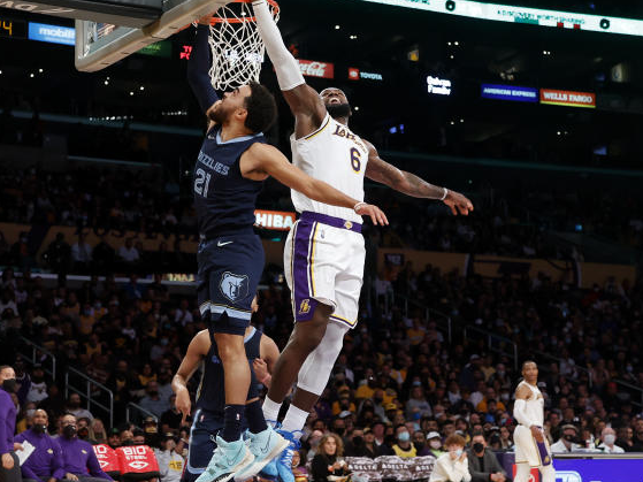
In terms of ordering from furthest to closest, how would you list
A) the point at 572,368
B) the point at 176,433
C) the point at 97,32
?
the point at 572,368 → the point at 176,433 → the point at 97,32

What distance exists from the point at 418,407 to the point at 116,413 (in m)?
5.44

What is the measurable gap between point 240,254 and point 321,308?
712 mm

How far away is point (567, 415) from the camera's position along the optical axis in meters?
20.5

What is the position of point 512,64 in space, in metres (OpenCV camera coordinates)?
(7.54, -6.95, 43.91)

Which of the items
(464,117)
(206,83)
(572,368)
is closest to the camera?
(206,83)

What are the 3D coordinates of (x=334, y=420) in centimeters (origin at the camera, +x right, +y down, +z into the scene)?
(20, 286, 1779)

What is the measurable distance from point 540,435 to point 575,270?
18733 mm

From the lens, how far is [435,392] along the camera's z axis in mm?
21375

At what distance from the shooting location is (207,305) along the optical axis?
22.6 feet

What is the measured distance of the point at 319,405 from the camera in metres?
19.3

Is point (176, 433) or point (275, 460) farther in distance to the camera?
point (176, 433)

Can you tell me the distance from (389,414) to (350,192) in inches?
508

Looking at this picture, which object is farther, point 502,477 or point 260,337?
point 502,477

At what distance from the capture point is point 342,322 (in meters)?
7.46

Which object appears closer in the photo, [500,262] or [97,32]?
[97,32]

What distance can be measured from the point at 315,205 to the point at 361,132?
32351 mm

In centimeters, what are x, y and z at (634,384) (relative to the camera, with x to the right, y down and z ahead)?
(734, 337, 2599)

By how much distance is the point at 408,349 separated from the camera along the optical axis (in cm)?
2395

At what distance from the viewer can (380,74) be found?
118 ft

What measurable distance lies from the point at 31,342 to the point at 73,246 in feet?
18.5

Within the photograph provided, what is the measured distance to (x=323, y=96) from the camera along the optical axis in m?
7.88

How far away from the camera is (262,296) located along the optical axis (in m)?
24.1
